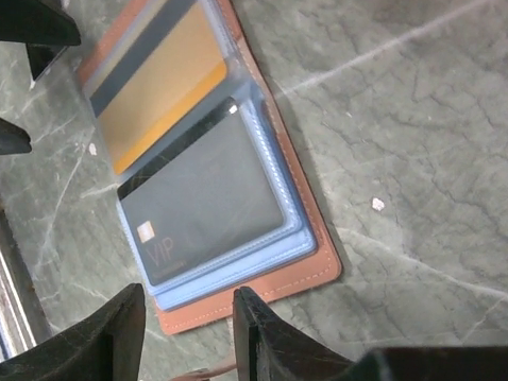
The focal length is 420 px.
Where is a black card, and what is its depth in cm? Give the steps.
Location: (200, 202)
Edge pixels: (170, 144), (221, 254)
Apparent size = sqrt((221 - 170)**2 + (254 - 144)**2) = 121 px
True size ~ 5.4 cm
Depth = focal length * true size / apparent size = 420 * 5.4 / 121 = 18.7 cm
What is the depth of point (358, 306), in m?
0.150
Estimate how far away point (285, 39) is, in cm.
15.7
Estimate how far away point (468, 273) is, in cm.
12.5
